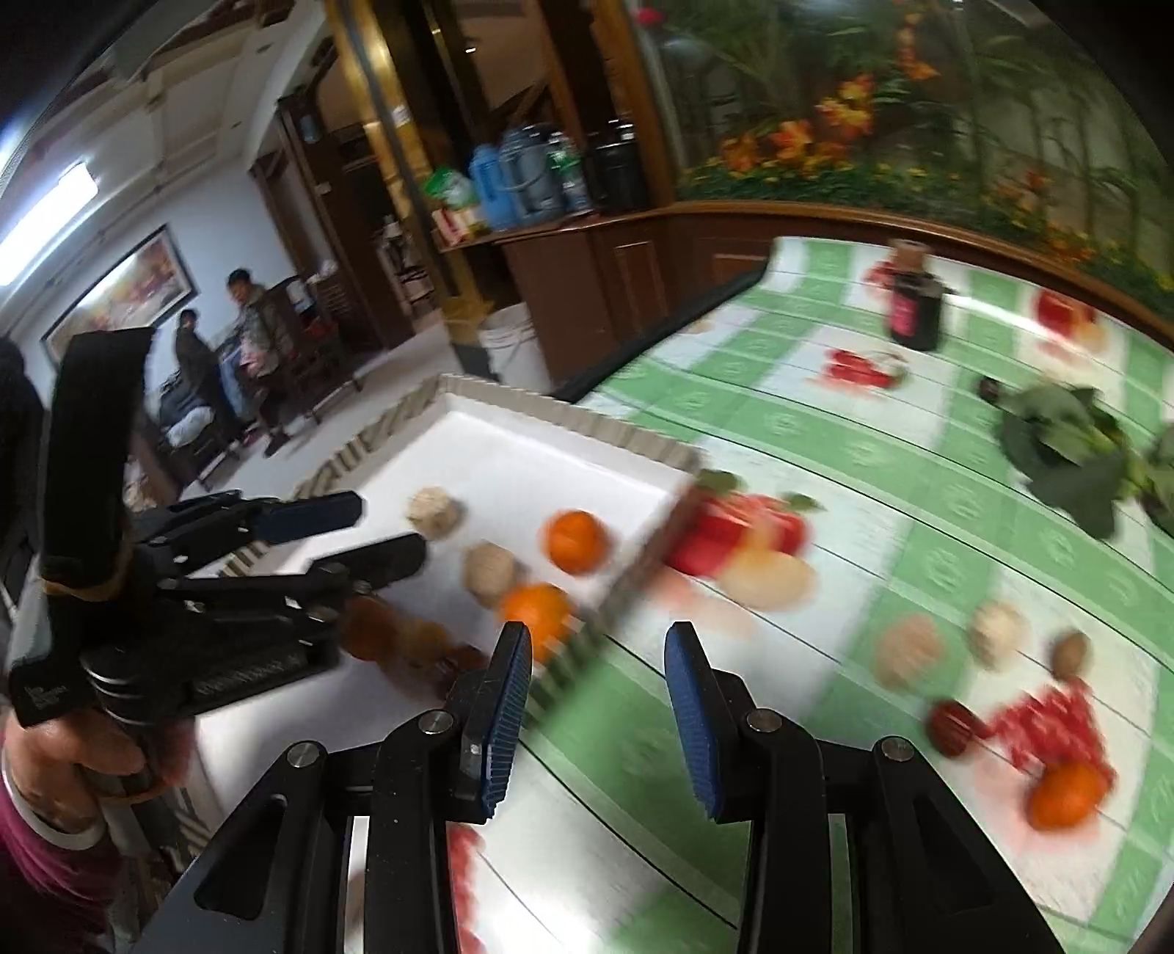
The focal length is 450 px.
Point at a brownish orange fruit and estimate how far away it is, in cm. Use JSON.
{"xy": [577, 544], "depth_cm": 20.9}
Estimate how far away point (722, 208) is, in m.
0.967
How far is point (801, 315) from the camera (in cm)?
37.2
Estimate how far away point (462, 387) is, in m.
0.315
